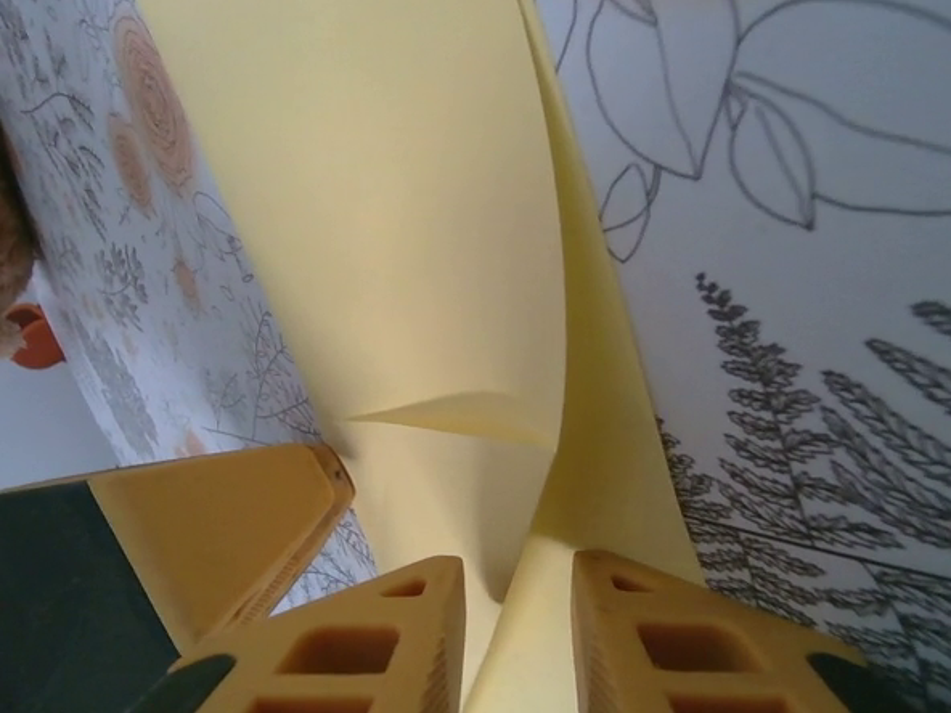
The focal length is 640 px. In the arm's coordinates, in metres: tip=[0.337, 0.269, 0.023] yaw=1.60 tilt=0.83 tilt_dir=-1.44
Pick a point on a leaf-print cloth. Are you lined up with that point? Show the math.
Leaf-print cloth: pixel (180, 363)
Spot straight below the gripper: (550, 562)
Offset right in the picture ≈ -0.184 m
Offset up in the picture ≈ -0.044 m (as if seen from straight overhead; perspective puts the point's pixel above the landing spot)
Picture right, in the arm's axes = (cos(yaw), sin(yaw)) = (cos(1.60), sin(1.60)) = (-0.029, 1.000)
Picture up, in the arm's axes = (-sin(yaw), cos(yaw)) = (-1.000, -0.029)
Move = offset right × picture right + offset up × picture up = -0.184 × (-0.029, 1.000) + (-0.044) × (-1.000, -0.029) = (0.049, -0.183) m
New position = tip + move = (0.337, 0.269) + (0.049, -0.183) = (0.386, 0.086) m
Length of the move = √(0.049² + (-0.183)²) = 0.189 m
Lined up (within 0.02 m)? 0.189 ≥ 0.02, so no
